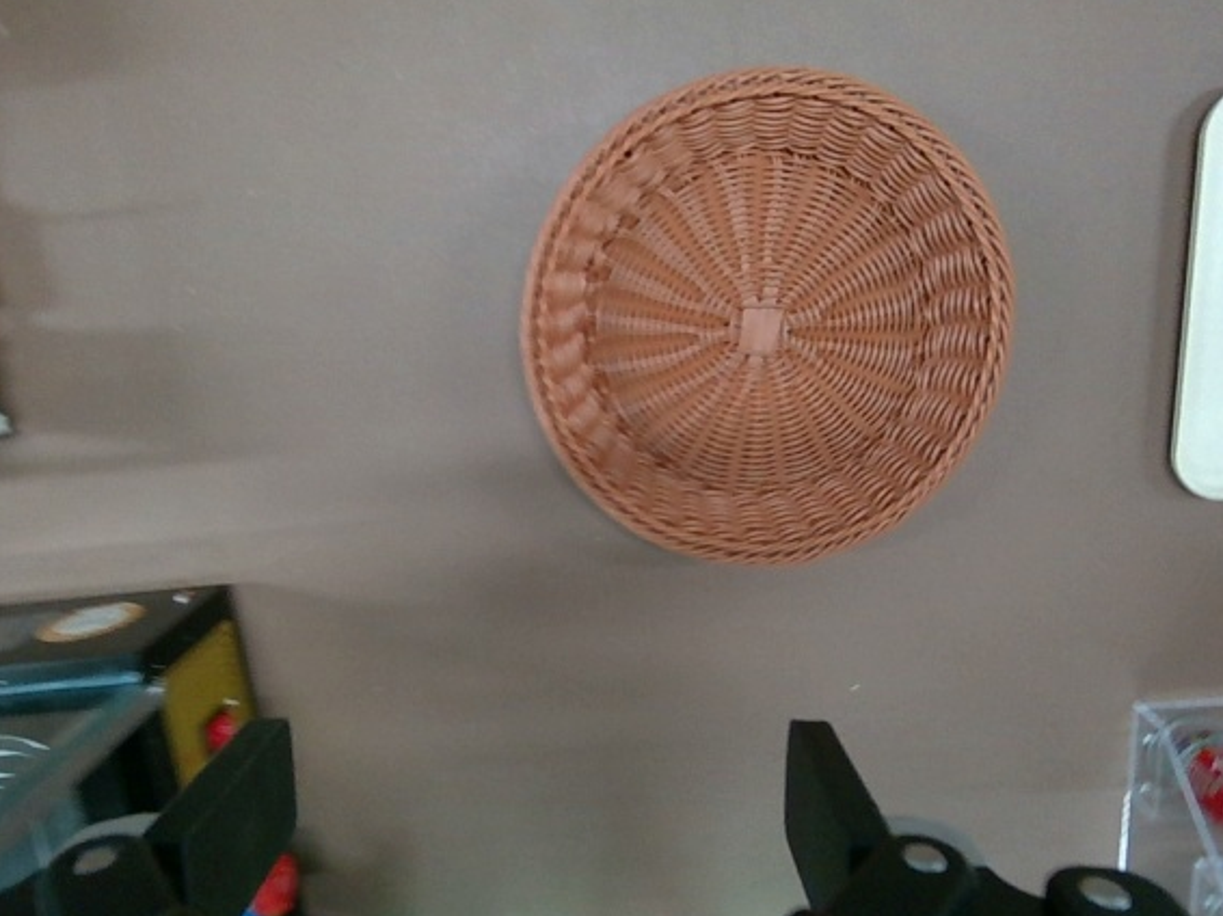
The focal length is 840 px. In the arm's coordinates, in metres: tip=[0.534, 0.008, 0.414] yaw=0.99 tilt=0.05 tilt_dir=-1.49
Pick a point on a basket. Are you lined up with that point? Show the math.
Basket: pixel (768, 307)
Where the gripper would land: (609, 429)
Gap right in the image ≈ 0.103 m
Gap up in the image ≈ 0.077 m
Image right, in the arm's axes = (cos(yaw), sin(yaw)) = (cos(0.99), sin(0.99)) = (0.549, 0.836)
Image up, in the arm's axes = (-sin(yaw), cos(yaw)) = (-0.836, 0.549)
Move = gap right · image right + gap up · image up = 0.103 · (0.549, 0.836) + 0.077 · (-0.836, 0.549) = (-0.008, 0.128) m
Target = tip + move = (0.534, 0.008) + (-0.008, 0.128) = (0.526, 0.136) m
Distance to move = √((-0.008)² + 0.128²) = 0.128 m
Lined up (within 0.02 m)? 0.128 ≥ 0.02, so no
